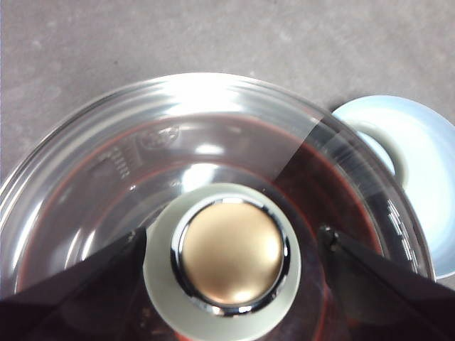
With respect to the lid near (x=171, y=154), does the gold-capped knob appear down or up in the frame?
Down
In this wrist-camera image, is the gold-capped knob farther from the camera than the lid or closer to it?
Closer
In the frame, is the lid right or left of the jaws?
Left
